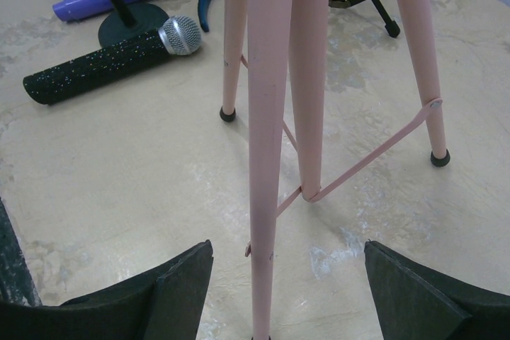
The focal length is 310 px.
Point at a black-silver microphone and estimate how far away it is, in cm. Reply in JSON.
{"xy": [144, 51], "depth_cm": 40.8}
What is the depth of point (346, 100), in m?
0.392
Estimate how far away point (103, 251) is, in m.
0.328
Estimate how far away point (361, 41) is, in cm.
43.5
